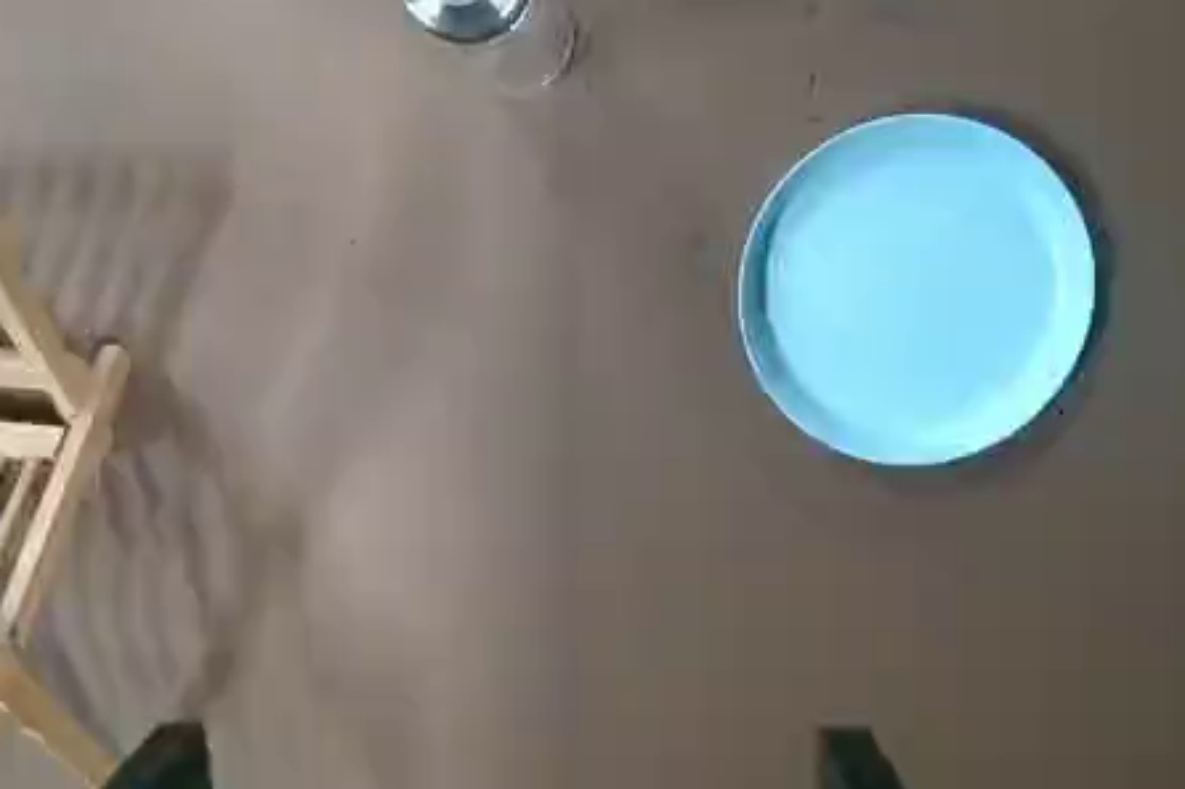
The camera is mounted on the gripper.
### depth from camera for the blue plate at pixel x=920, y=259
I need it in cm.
Around 55.6 cm.

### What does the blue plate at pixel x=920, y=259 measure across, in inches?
Around 7.3 in.

